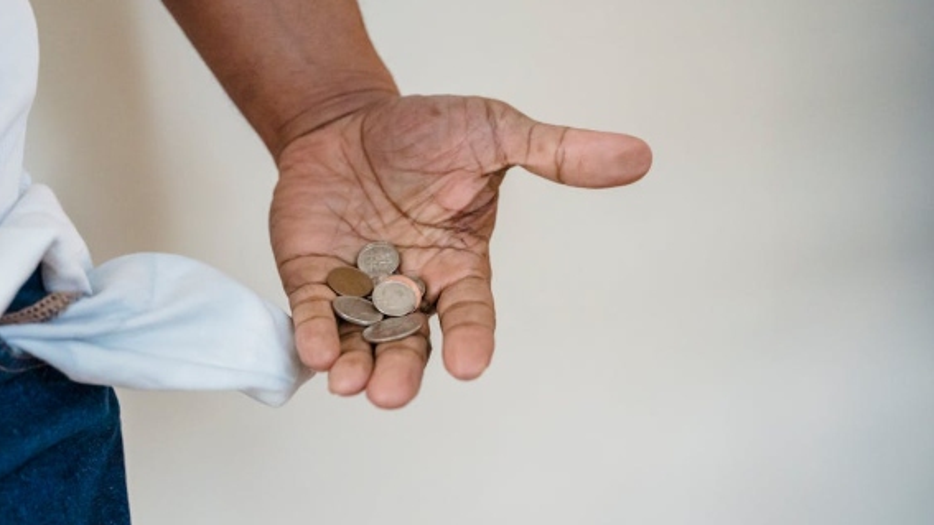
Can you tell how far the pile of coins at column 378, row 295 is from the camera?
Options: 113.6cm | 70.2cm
70.2cm
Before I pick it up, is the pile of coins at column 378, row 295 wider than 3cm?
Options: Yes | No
Yes
